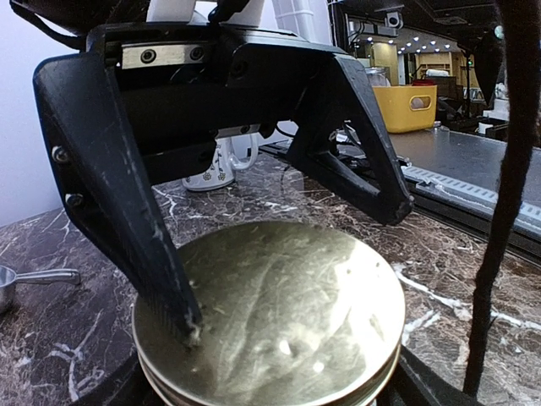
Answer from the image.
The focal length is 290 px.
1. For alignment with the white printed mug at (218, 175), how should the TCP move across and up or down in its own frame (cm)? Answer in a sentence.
The in-plane displacement from the gripper axis to the white printed mug at (218, 175) amounts to 7 centimeters to the left and 4 centimeters down.
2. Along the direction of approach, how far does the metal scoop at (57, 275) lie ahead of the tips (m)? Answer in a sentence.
Along the gripper's pointing direction, the metal scoop at (57, 275) lies ahead of the fingertips by 0.10 meters.
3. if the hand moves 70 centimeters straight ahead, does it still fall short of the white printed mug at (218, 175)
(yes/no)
no
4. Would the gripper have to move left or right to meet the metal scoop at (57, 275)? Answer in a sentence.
For alignment with the metal scoop at (57, 275), the direction of travel is left.
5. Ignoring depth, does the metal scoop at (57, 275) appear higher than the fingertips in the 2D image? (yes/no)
Yes.
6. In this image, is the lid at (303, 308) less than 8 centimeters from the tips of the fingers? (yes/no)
yes
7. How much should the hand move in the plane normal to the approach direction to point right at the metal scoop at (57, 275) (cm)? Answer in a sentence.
The alignment correction needed for the metal scoop at (57, 275) in the gripper's frame is 19 centimeters to the left and 6 centimeters down.
